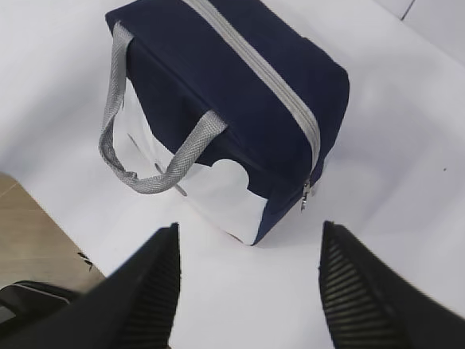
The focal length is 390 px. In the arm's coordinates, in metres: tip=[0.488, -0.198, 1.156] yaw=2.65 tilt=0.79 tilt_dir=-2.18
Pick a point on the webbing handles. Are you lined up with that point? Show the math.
Webbing handles: pixel (179, 162)
Where the gripper would land, going straight down: (208, 300)
Offset right in the picture ≈ -0.032 m
Offset up in the picture ≈ 0.101 m
Picture right, in the arm's axes = (cos(yaw), sin(yaw)) = (cos(2.65), sin(2.65)) = (-0.882, 0.472)
Picture up, in the arm's axes = (-sin(yaw), cos(yaw)) = (-0.472, -0.882)
Move = offset right × picture right + offset up × picture up = -0.032 × (-0.882, 0.472) + 0.101 × (-0.472, -0.882) = (-0.019, -0.104) m
Goal = tip + move = (0.488, -0.198) + (-0.019, -0.104) = (0.469, -0.302) m
Length of the move = √((-0.019)² + (-0.104)²) = 0.106 m
Lined up (within 0.02 m)? 0.106 ≥ 0.02, so no
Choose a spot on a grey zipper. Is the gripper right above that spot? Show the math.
Grey zipper: pixel (259, 60)
Where the gripper would land, going straight down: (208, 300)
Offset right in the picture ≈ 0.031 m
Offset up in the picture ≈ 0.178 m
Picture right, in the arm's axes = (cos(yaw), sin(yaw)) = (cos(2.65), sin(2.65)) = (-0.882, 0.472)
Picture up, in the arm's axes = (-sin(yaw), cos(yaw)) = (-0.472, -0.882)
Move = offset right × picture right + offset up × picture up = 0.031 × (-0.882, 0.472) + 0.178 × (-0.472, -0.882) = (-0.111, -0.142) m
Goal = tip + move = (0.488, -0.198) + (-0.111, -0.142) = (0.377, -0.340) m
Length of the move = √((-0.111)² + (-0.142)²) = 0.180 m
Lined up (within 0.02 m)? 0.180 ≥ 0.02, so no
